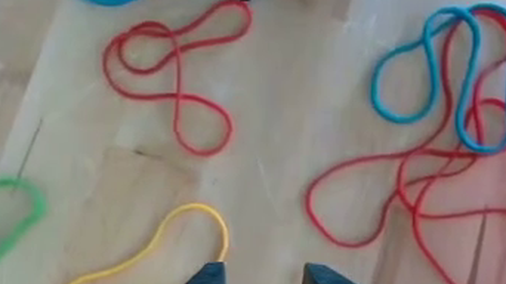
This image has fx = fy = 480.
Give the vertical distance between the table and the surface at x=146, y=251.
0.0 inches.
